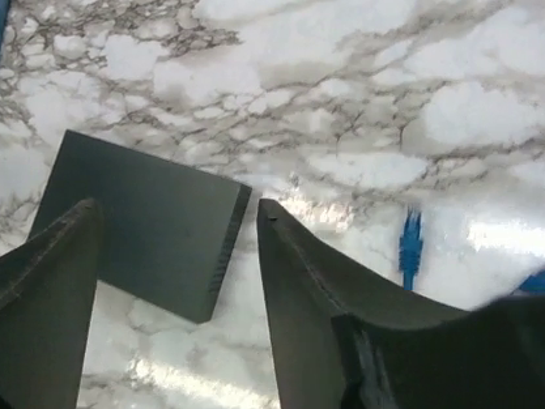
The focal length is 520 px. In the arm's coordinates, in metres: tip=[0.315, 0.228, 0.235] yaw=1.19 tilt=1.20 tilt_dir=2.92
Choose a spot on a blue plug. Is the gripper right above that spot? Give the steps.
Blue plug: pixel (411, 246)
Spot straight below the gripper: (319, 263)
Error right in the picture ≈ 0.058 m
Error up in the picture ≈ 0.007 m
Picture right, in the arm's axes = (cos(yaw), sin(yaw)) = (cos(1.19), sin(1.19)) = (0.372, 0.928)
Picture up, in the arm's axes = (-sin(yaw), cos(yaw)) = (-0.928, 0.372)
Move = error right × picture right + error up × picture up = 0.058 × (0.372, 0.928) + 0.007 × (-0.928, 0.372) = (0.015, 0.056) m
Target = tip + move = (0.315, 0.228) + (0.015, 0.056) = (0.330, 0.284) m
Length of the move = √(0.015² + 0.056²) = 0.058 m
Lined up (within 0.02 m)? 0.058 ≥ 0.02, so no
